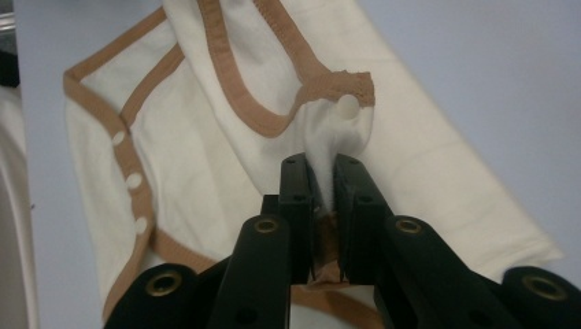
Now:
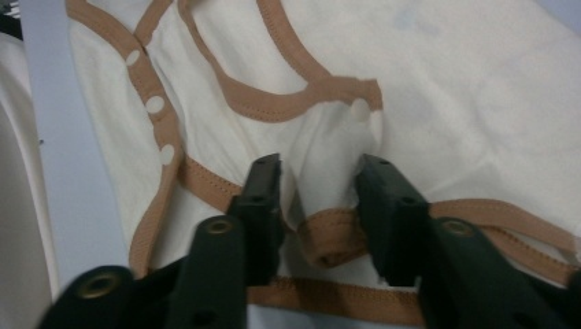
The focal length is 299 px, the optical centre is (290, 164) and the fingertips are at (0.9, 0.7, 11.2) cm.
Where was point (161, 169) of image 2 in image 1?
[135, 237]
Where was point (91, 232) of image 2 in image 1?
[71, 289]
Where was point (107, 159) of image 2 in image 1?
[90, 226]
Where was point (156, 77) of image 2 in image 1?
[137, 156]
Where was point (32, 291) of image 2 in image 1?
out of view
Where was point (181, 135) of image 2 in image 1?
[154, 208]
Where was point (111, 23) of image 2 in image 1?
[102, 105]
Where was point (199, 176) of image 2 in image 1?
[166, 243]
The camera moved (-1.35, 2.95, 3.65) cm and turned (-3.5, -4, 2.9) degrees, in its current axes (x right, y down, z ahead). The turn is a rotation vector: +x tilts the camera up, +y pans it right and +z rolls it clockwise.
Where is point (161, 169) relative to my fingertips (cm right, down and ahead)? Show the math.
In image 1: (135, 237)
Lens distortion: small
Corrected for the turn = (135, 237) rotated by (3.5, 4, -2.9) degrees = (166, 223)
Parallax in y = 223 − 169 = 54 px
Pixels from centre = 223 − 164 = 59 px
Depth = (focal length × move down − pixels from centre × move ahead) ÷ parallax = (299 × 2.95 − 59 × 3.65) ÷ 54 = (882.05 − 215.35) ÷ 54 = 666.7 ÷ 54 = 12.3 cm
Right of the camera = (x − centre x) × depth ÷ focal length = (161 − 290) × 12.3 ÷ 299 = -5.3 cm
Down from the camera = (y − centre y) × depth ÷ focal length = (169 − 164) × 12.3 ÷ 299 = 0.2 cm
From the fingertips = (right, down, depth) − fingertips = (-5.3, 0.2, 12.3) − (0.9, 0.7, 11.2) = (-6.2, -0.5, 1.1) cm
Between the fingers? no
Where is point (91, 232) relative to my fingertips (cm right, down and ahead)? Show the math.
In image 1: (71, 289)
Lens distortion: small
Corrected for the turn = (71, 289) rotated by (3.5, 4, -2.9) degrees = (112, 273)
Parallax in y = 273 − 232 = 41 px
Pixels from centre = 273 − 164 = 109 px
Depth = (focal length × move down − pixels from centre × move ahead) ÷ parallax = (299 × 2.95 − 109 × 3.65) ÷ 41 = (882.05 − 397.85) ÷ 41 = 484.2 ÷ 41 = 11.8 cm
Right of the camera = (x − centre x) × depth ÷ focal length = (91 − 290) × 11.8 ÷ 299 = -7.9 cm
Down from the camera = (y − centre y) × depth ÷ focal length = (232 − 164) × 11.8 ÷ 299 = 2.7 cm
From the fingertips = (right, down, depth) − fingertips = (-7.9, 2.7, 11.8) − (0.9, 0.7, 11.2) = (-8.8, 2.0, 0.6) cm
Between the fingers? no
